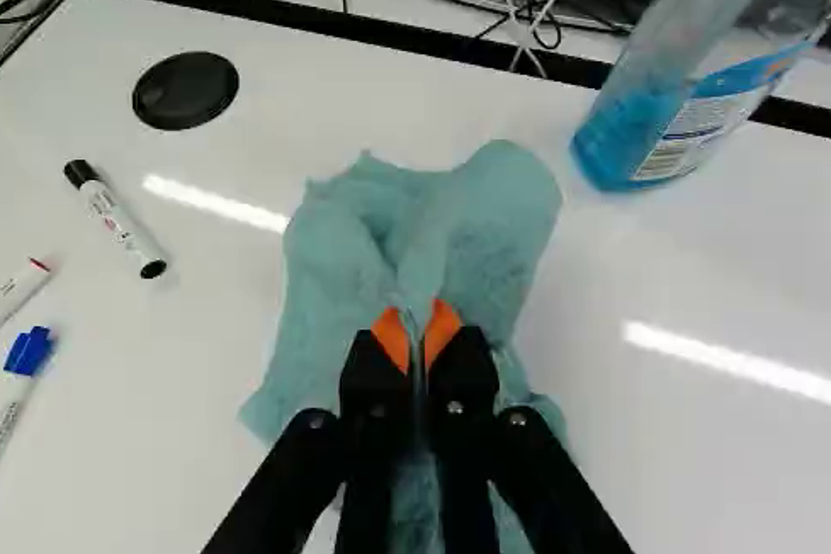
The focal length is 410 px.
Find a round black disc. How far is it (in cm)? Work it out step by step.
Position in the image: (187, 87)
Edge pixels: (133, 91), (237, 91)
Size in pixels = 237 - 133 = 104 px
Actual size ≈ 8.9 cm
Depth = focal length * actual size / size in pixels = 410 * 8.9 / 104 = 35.1 cm
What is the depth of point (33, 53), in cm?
35.9
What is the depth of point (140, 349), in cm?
24.8
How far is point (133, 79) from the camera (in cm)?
34.4
